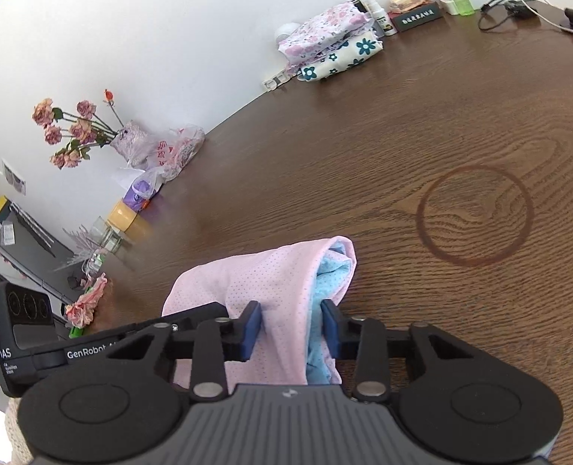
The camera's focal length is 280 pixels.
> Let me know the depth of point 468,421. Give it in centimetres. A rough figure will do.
About 4 cm.
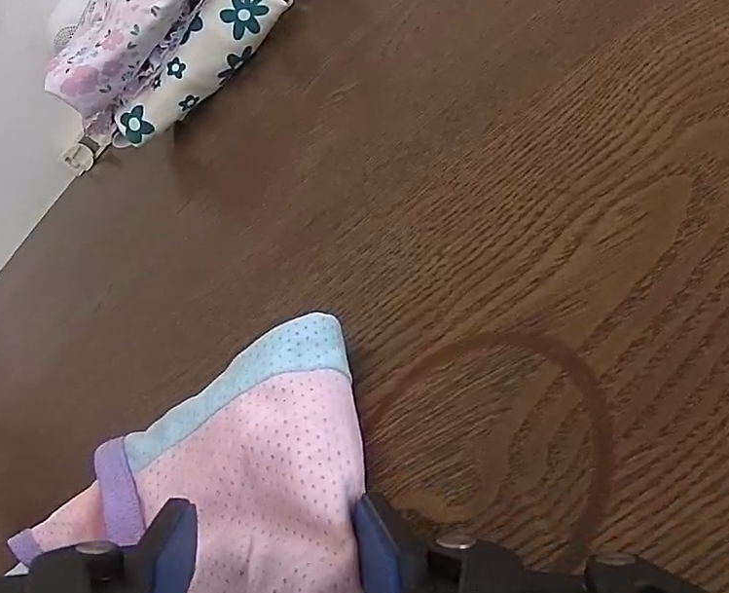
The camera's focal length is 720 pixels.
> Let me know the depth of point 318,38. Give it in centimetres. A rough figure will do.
About 40 cm.
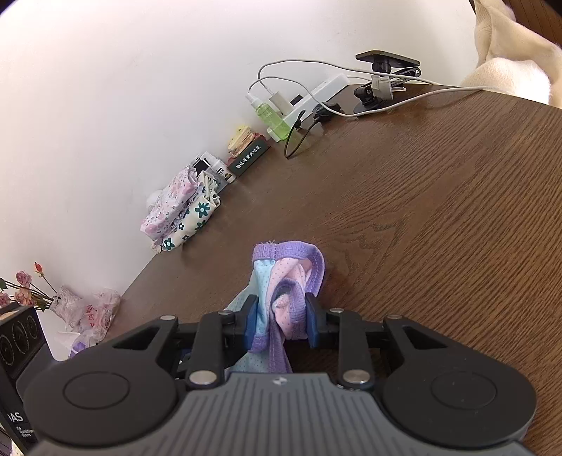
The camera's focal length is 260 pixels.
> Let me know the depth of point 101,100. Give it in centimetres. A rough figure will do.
About 53 cm.
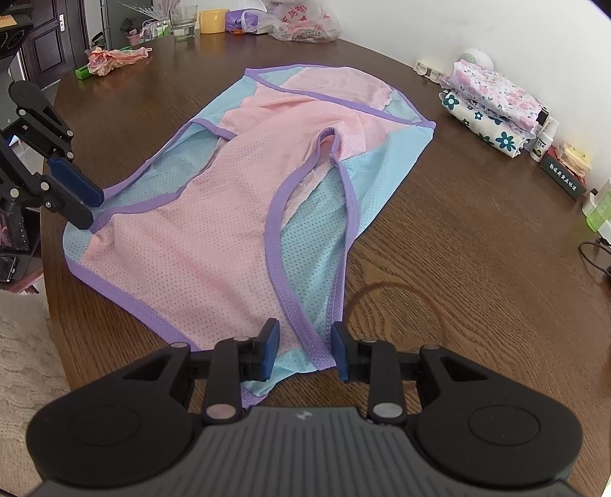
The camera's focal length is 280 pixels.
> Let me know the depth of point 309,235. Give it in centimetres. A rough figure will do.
About 21 cm.
